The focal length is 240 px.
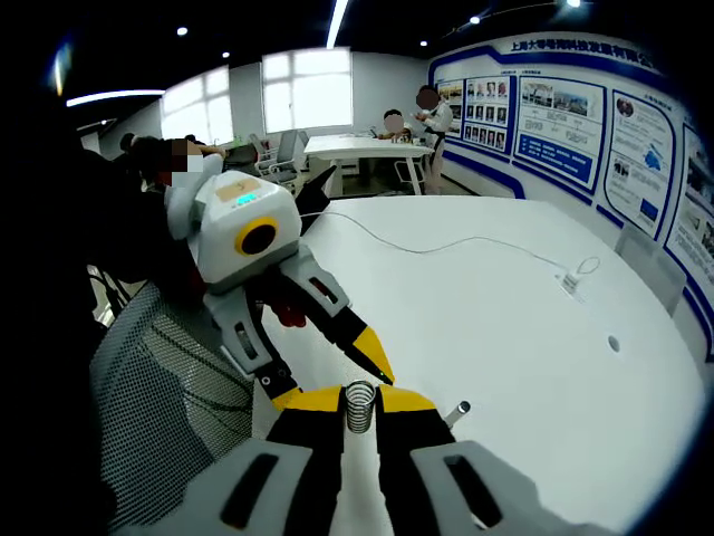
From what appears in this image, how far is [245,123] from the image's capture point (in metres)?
3.359

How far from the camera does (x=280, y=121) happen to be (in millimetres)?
3493

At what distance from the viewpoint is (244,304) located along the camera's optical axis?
0.457ft

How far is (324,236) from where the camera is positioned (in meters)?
0.518

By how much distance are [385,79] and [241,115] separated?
9.168 ft

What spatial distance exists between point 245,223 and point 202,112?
5236mm

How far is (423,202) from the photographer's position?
2.258 ft

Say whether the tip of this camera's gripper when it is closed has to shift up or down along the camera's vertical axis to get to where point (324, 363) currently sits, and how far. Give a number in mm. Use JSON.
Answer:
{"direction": "down", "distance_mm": 45}

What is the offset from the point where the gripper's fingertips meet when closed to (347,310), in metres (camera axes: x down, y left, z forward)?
(-0.035, 0.015, 0.046)

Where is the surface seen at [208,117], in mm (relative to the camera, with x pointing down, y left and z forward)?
(-3064, 2992, 3054)

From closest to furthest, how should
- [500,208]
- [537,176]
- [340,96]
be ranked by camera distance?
[500,208] → [537,176] → [340,96]

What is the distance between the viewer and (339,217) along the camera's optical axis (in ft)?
1.973

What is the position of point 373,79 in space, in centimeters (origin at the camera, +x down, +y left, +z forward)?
(-364.6, -21.2, 326.0)

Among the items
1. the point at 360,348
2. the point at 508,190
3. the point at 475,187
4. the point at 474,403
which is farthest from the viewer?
the point at 475,187

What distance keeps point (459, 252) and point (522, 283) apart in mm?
149

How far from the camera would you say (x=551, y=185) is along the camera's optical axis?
1692 mm

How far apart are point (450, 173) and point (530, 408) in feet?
14.031

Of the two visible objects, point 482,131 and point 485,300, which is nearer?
point 485,300

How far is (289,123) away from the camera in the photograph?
3557mm

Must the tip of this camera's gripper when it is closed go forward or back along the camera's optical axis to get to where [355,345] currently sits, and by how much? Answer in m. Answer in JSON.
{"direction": "forward", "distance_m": 0.035}

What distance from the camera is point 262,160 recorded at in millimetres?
2700

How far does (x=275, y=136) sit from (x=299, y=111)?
670 millimetres

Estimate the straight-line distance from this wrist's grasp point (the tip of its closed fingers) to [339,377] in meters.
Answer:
0.142

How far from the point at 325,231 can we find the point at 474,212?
45.1 centimetres

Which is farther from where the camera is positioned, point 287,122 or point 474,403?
point 287,122

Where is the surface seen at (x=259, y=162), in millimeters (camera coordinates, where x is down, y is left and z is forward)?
(-1359, 1234, 2407)

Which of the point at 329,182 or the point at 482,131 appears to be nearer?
the point at 329,182
